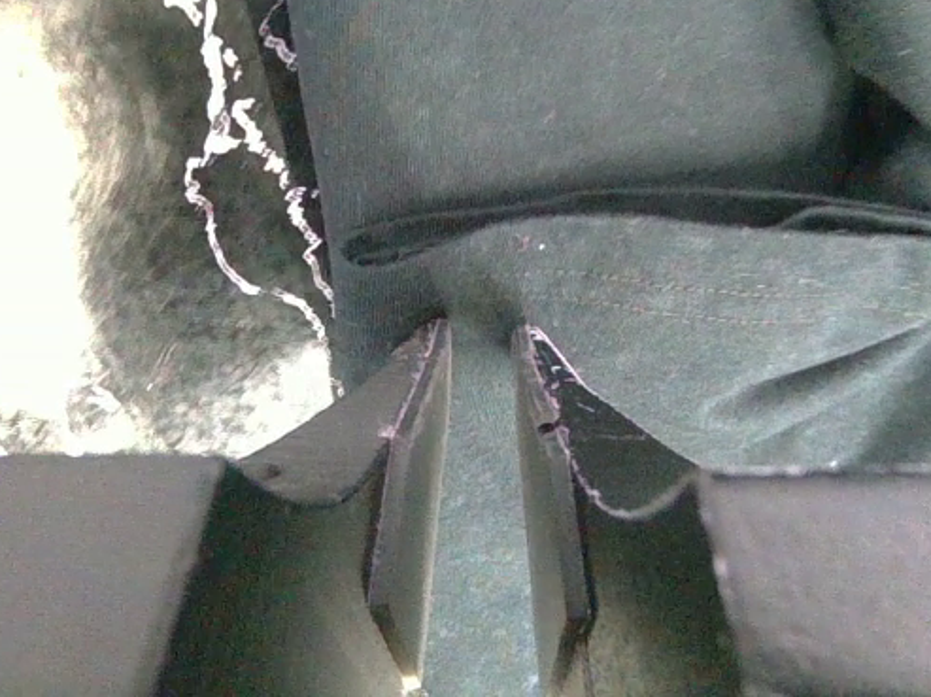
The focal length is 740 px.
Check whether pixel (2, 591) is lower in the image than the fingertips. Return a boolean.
true
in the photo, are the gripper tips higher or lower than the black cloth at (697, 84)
lower
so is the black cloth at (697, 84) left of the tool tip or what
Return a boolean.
false
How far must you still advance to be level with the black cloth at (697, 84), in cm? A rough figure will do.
5 centimeters
